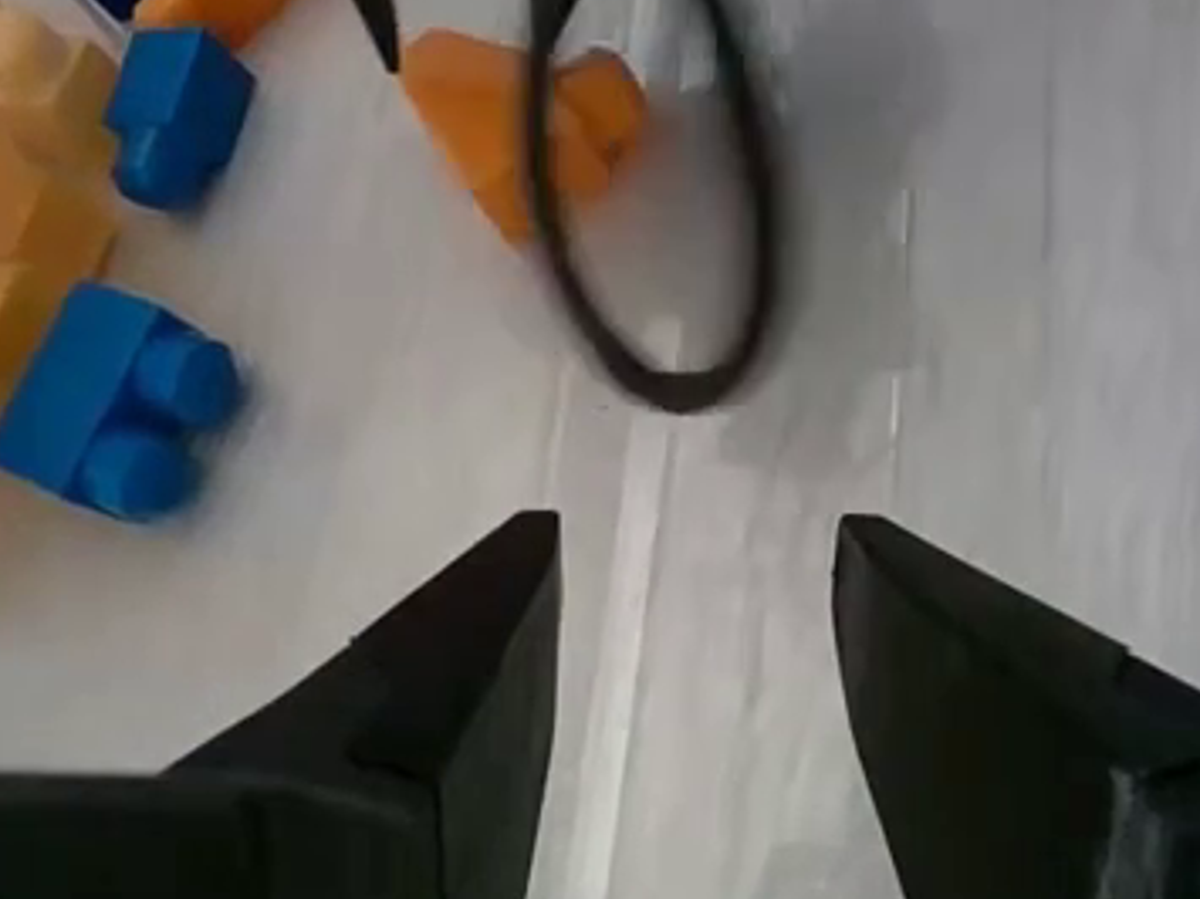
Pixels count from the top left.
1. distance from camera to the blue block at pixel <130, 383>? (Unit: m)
0.323 m
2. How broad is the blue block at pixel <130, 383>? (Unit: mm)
52 mm
